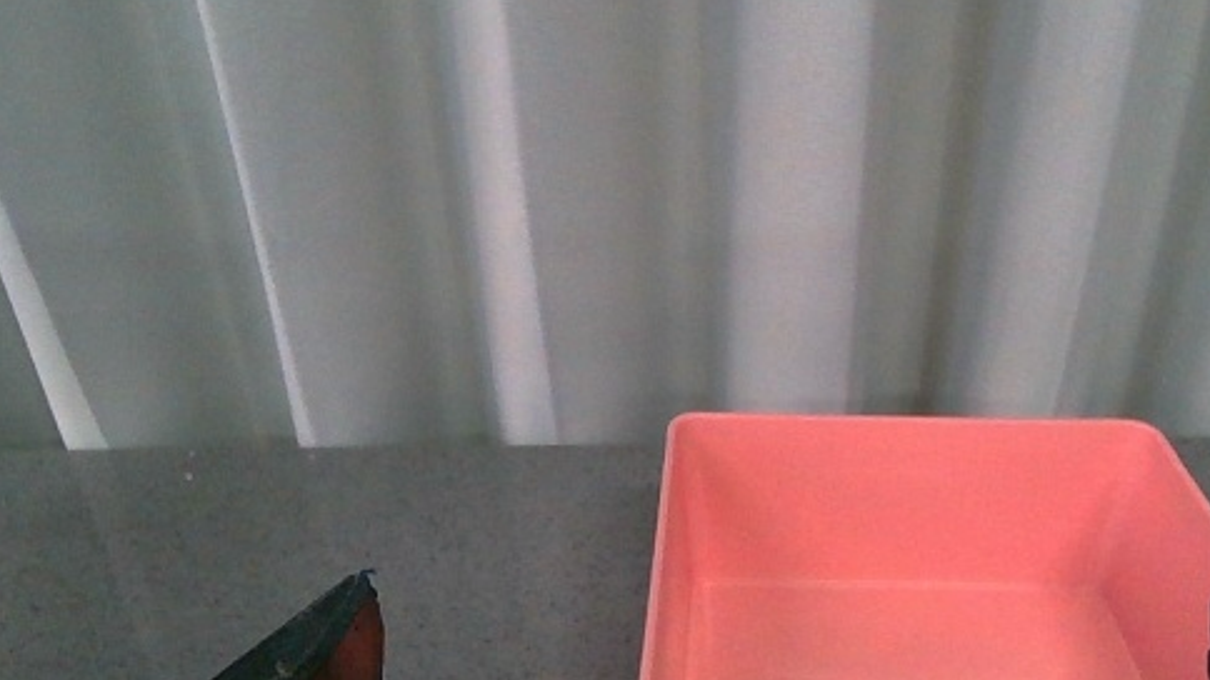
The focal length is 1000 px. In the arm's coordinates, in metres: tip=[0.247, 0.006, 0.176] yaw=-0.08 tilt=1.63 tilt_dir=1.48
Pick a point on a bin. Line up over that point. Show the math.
Bin: at (911, 501)
Going straight down, the gripper lands: below the image
Error right in the image: about 0.099 m
Error up in the image: about 0.362 m
Image right, in the arm's axes = (cos(yaw), sin(yaw)) = (cos(-0.08), sin(-0.08)) = (0.997, -0.080)
Image up, in the arm's axes = (-sin(yaw), cos(yaw)) = (0.080, 0.997)
Move = error right * image right + error up * image up = 0.099 * (0.997, -0.080) + 0.362 * (0.080, 0.997) = (0.128, 0.353) m
Goal = tip + move = (0.247, 0.006) + (0.128, 0.353) = (0.375, 0.359) m
Length of the move = sqrt(0.128^2 + 0.353^2) = 0.375 m
Already lined up (within 0.02 m)? 0.375 >= 0.02, so no
